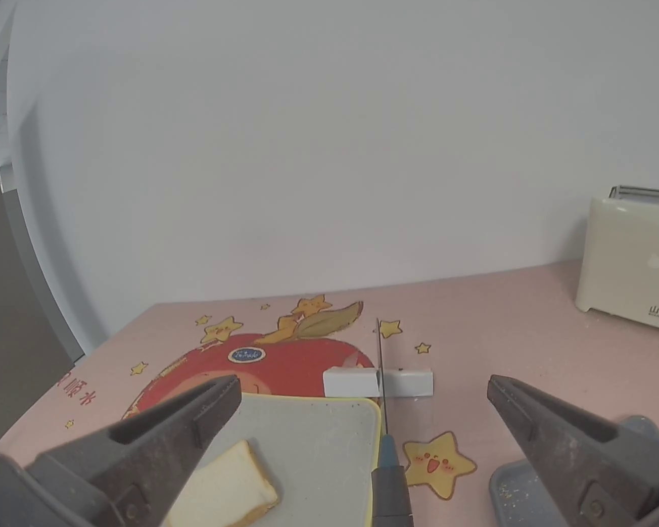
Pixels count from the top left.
**Question:** Which one is closer to the lens, the surface at [448, 312] or the surface at [431, 251], in this image?
**Answer:** the surface at [448, 312]

**Question:** Camera-to-surface at [331, 141] range? No need to be exact.
**Answer:** about 404 mm

**Question:** In this picture, how far from the camera is the surface at [209, 416]? No need to be exact.
**Answer:** about 79 mm

**Question:** Given 940 mm, is the surface at [238, 196] nearer the camera than that? Yes or no?
**Answer:** yes

**Question:** Depth to the surface at [542, 247], please. No need to be exact.
**Answer:** about 376 mm

**Question:** Estimate the distance from the camera to the surface at [286, 68]. No need to be exact.
**Answer:** about 371 mm

